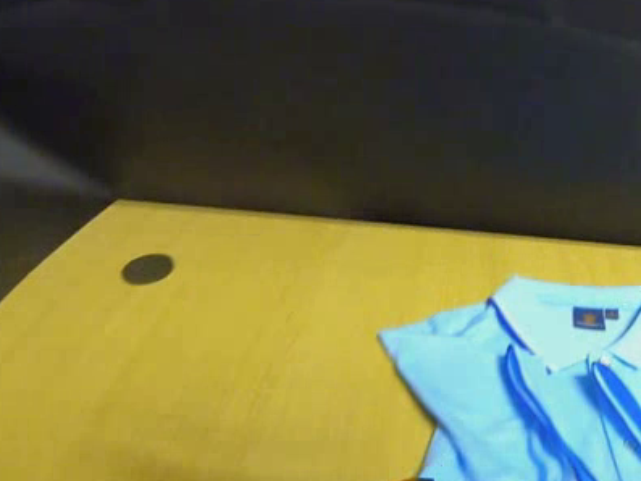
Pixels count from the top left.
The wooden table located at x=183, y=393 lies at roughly 13.9 inches from the camera.
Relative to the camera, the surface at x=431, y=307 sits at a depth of 16.4 inches.
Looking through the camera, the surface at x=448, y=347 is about 14.3 inches away.
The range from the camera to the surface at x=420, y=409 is 12.6 inches.
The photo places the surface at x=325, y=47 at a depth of 15.6 inches.
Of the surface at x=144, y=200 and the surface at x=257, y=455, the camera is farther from the surface at x=144, y=200.
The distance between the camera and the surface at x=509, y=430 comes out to 11.4 inches.
